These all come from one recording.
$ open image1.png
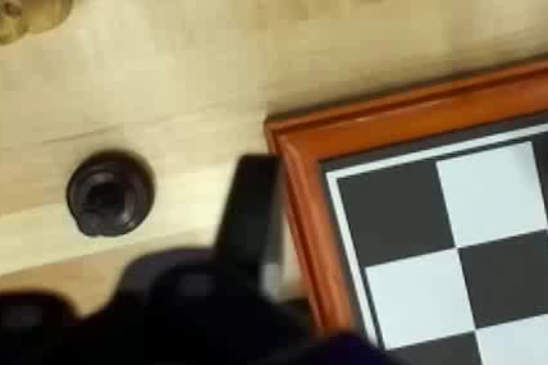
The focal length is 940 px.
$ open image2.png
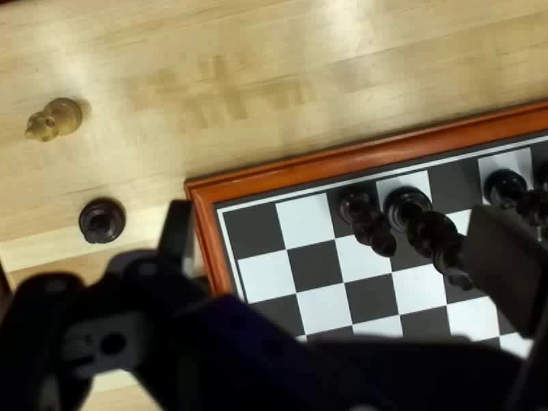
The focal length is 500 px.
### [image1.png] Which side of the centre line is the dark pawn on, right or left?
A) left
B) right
A

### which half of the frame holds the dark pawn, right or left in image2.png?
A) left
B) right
A

